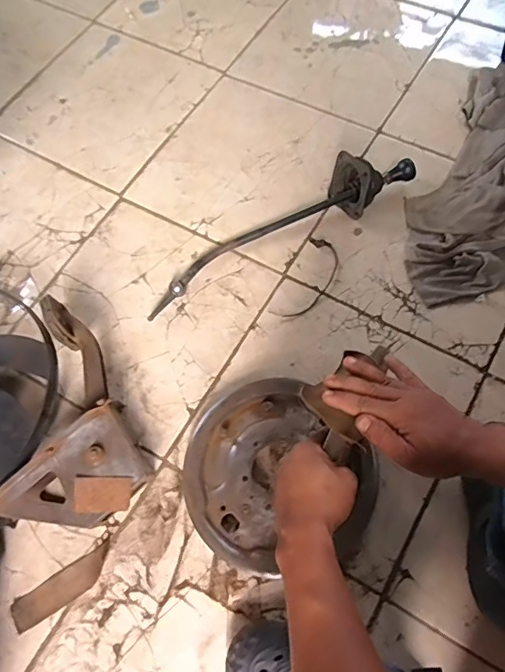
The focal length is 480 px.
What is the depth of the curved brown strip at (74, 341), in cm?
81.7
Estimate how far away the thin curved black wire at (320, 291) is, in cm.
94.3
